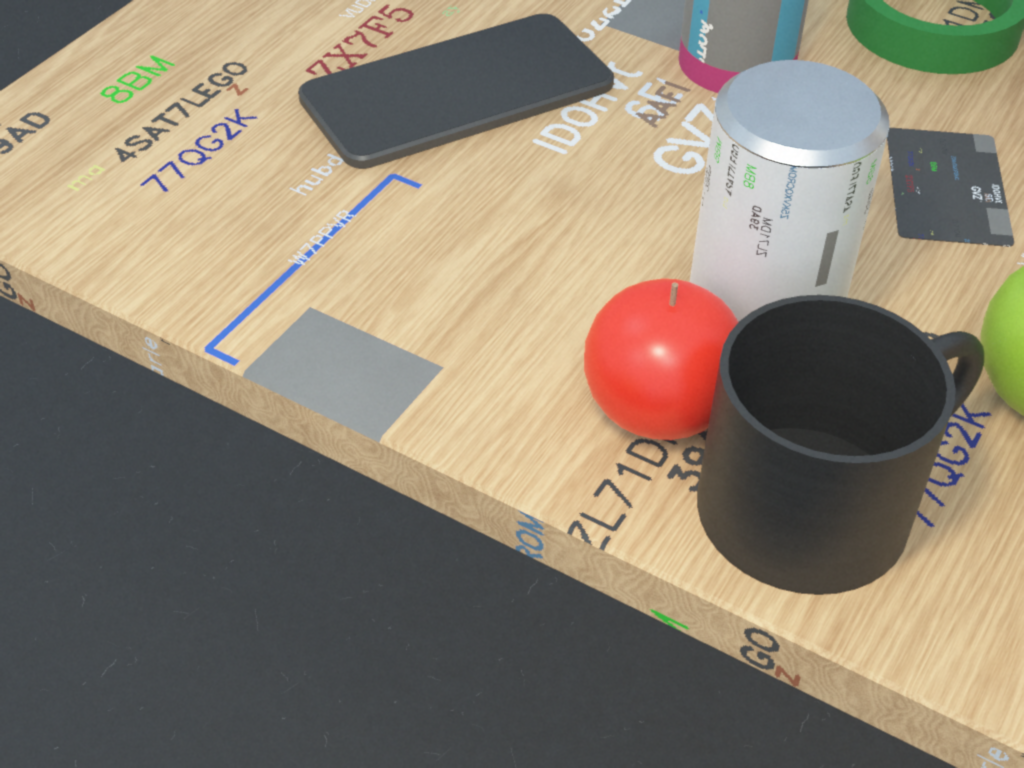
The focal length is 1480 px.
Depth-wise, which is further back, the spot at pixel (734, 674) or the can @ (787, 183)? -> Depth comparison of the spot at pixel (734, 674) and the can @ (787, 183): the farther is the spot at pixel (734, 674).
Looking at this photo, what's the depth of the spot at pixel (890, 135) (mm)? -> The spot at pixel (890, 135) is at a depth of 750 mm.
quick check: the spot at pixel (599, 425) or the card @ (948, 187) closer to cam? -> Comparing the spot at pixel (599, 425) with the card @ (948, 187), the nearer to the camera is the spot at pixel (599, 425).
